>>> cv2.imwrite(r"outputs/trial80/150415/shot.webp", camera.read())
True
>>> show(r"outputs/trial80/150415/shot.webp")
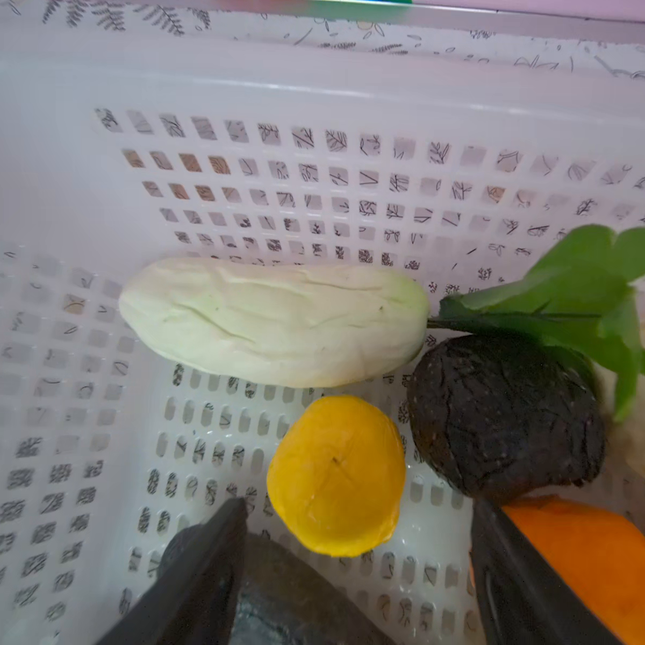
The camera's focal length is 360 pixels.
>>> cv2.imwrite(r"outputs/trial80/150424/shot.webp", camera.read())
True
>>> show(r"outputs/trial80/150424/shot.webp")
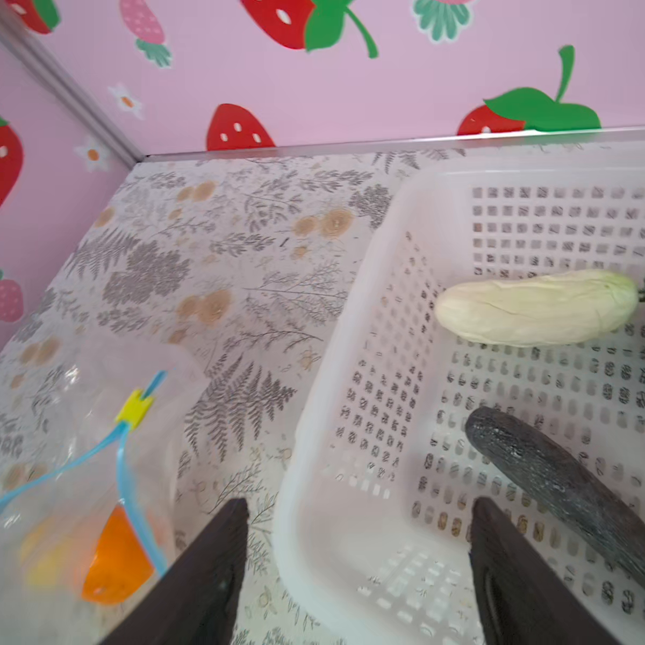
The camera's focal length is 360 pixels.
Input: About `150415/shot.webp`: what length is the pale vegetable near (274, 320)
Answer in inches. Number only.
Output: 4.9
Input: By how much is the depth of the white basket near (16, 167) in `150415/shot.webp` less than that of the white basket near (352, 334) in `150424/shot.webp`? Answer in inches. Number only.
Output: 4.4
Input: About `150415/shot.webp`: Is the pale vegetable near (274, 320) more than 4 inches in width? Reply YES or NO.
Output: NO
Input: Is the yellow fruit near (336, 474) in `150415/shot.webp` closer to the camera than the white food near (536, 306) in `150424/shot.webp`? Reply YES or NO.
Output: YES
